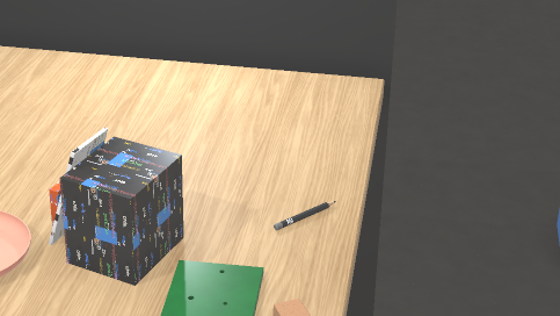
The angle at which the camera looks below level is 30°.
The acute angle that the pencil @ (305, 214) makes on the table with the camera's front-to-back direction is 50°.
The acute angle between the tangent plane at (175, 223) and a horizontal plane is 90°.
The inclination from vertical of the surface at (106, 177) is 90°.
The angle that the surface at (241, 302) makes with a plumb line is 90°.
